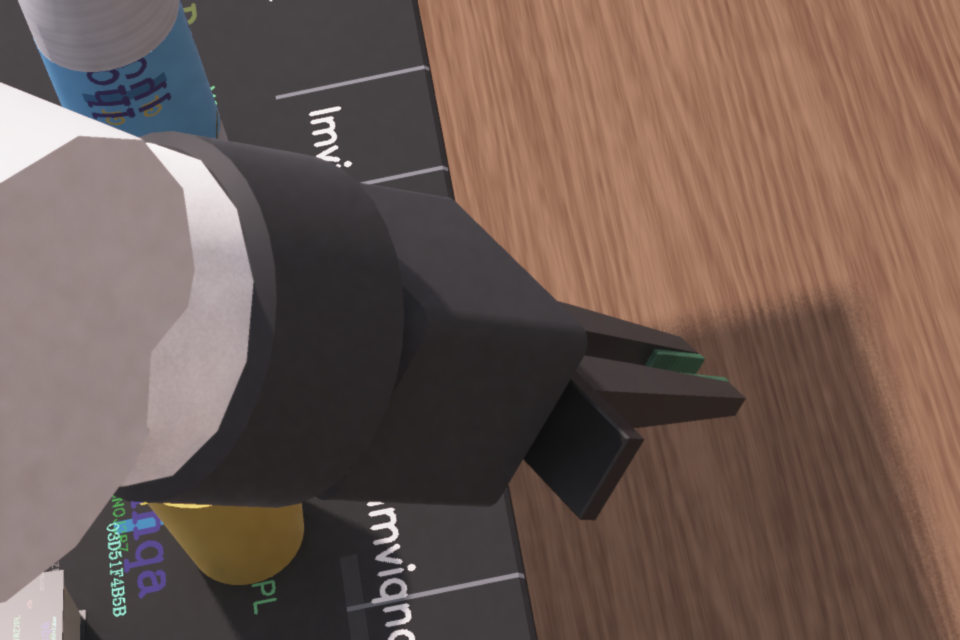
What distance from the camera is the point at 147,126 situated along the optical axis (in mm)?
1034

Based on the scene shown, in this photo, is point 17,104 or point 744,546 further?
point 744,546

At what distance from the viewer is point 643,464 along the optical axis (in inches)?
69.15

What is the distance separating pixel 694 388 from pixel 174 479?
0.162 m

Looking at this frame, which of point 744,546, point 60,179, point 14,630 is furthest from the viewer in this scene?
point 744,546

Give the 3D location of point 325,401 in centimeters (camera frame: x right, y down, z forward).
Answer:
(-3.0, 1.6, 49.3)

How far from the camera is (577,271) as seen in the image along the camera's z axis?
1858mm

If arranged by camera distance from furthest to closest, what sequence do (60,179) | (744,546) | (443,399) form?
1. (744,546)
2. (443,399)
3. (60,179)

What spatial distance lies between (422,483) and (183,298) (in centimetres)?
9.3

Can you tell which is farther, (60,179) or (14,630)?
(14,630)

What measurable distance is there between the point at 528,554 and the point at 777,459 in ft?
0.598

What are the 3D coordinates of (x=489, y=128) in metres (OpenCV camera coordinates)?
(0.007, -0.146, 1.946)

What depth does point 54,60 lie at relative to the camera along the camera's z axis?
3.306 feet

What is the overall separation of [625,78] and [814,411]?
337mm

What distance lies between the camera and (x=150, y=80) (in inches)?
40.00

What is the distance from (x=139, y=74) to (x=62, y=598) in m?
0.209

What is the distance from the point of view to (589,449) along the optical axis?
54.9 cm

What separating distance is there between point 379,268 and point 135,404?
6.2cm

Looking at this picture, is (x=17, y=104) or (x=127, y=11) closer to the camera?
(x=17, y=104)

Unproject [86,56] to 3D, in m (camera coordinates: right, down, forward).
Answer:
(-0.153, -0.103, 0.997)

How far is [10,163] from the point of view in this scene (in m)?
0.408

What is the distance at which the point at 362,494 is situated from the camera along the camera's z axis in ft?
1.738

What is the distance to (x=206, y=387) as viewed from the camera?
1.562 ft
